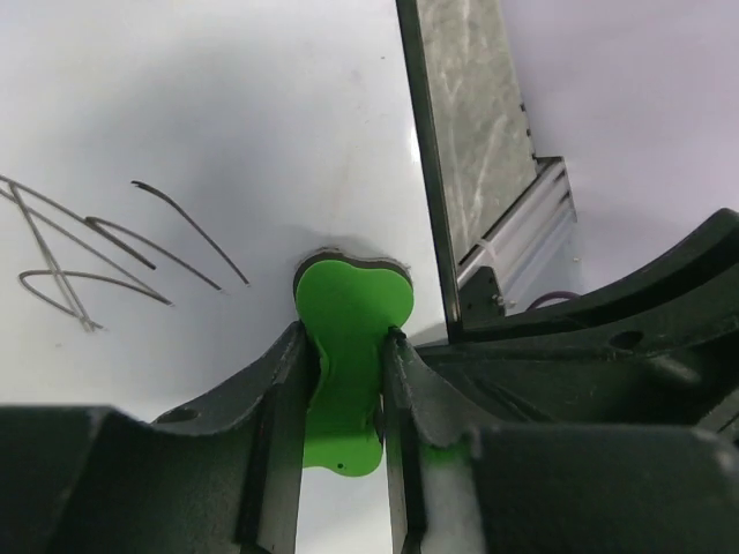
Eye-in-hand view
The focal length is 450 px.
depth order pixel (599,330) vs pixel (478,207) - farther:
pixel (478,207)
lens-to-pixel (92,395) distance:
5.7 inches
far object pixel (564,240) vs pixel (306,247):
pixel (564,240)
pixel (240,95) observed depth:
4.8 inches
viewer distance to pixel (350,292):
5.0 inches
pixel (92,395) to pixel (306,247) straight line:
3.4 inches
